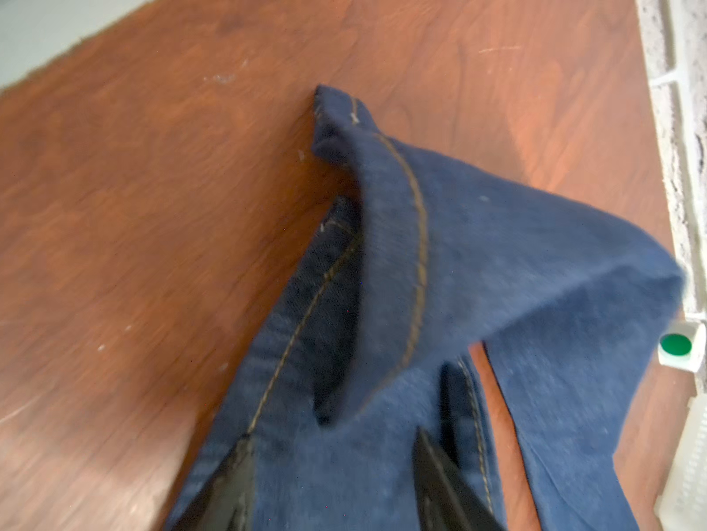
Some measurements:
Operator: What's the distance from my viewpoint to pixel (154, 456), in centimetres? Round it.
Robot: Roughly 9 centimetres
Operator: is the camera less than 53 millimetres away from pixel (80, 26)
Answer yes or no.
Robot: No
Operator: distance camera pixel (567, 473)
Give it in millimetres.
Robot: Roughly 218 millimetres
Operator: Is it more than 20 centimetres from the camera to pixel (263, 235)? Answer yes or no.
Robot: No
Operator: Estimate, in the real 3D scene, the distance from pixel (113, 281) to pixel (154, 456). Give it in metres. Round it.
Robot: Roughly 0.05 metres
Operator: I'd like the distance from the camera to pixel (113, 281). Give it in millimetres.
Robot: Roughly 83 millimetres
